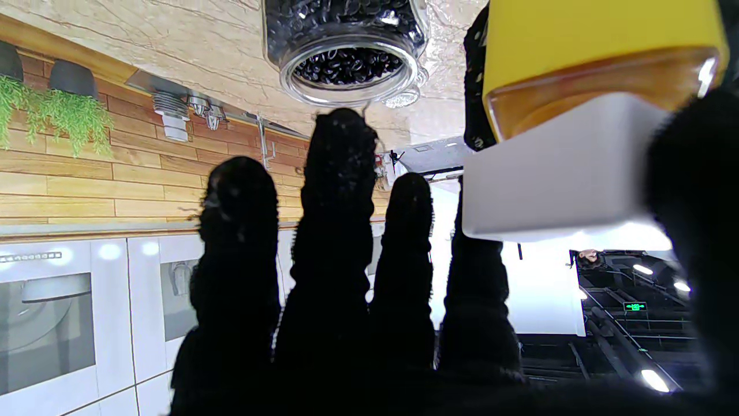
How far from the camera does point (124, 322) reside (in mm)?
454

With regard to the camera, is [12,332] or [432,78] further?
[432,78]

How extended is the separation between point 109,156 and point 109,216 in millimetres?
95

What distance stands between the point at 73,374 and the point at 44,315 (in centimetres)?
8.4

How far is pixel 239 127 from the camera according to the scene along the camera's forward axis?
2.397 feet

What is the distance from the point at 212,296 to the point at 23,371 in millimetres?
481

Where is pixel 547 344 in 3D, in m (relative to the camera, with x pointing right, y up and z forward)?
(2.364, -1.820, 4.153)

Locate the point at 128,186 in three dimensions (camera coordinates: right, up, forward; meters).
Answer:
(-0.383, 0.032, 0.497)

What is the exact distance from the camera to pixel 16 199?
0.38 metres

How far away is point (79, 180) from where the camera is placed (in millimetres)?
442

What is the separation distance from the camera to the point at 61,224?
415 millimetres

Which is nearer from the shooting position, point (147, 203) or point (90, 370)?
point (90, 370)

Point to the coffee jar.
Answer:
(594,40)

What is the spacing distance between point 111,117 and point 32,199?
167 millimetres

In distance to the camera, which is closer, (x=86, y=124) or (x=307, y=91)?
(x=307, y=91)

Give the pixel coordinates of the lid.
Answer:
[554, 178]

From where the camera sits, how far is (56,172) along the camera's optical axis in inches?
16.58

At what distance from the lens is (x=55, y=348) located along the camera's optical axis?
0.39 metres

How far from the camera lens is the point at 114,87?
1.668 feet
